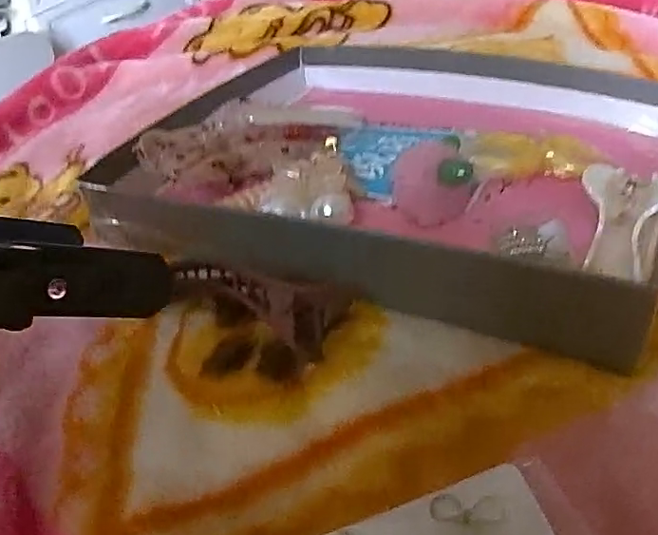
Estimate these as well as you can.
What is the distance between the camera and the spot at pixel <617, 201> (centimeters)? About 20.7 cm
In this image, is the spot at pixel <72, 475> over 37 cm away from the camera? Nope
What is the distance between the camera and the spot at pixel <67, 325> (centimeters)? About 26.3 cm
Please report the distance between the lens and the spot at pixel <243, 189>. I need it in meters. About 0.322 m
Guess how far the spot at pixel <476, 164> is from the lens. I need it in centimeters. About 28.2 cm
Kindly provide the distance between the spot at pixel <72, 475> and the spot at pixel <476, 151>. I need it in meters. About 0.237 m
